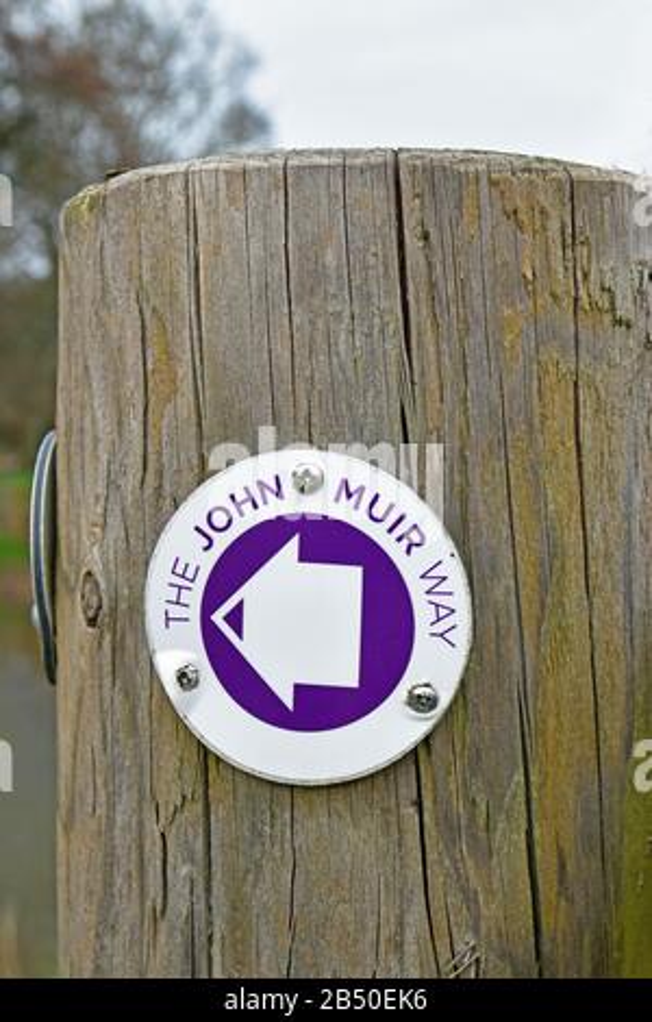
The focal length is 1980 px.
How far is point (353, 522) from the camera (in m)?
0.446
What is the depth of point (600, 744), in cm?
45.6
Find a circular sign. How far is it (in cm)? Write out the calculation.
Position in the image: (307, 616)
Edges: (233, 468), (385, 764)
Apparent size = √((385 - 233)² + (764 - 468)²) = 333 px
Physical size ≈ 7.5 cm
Distance = focal length · physical size / apparent size = 1980 · 7.5 / 333 = 44.6 cm
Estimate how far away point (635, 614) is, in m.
0.464
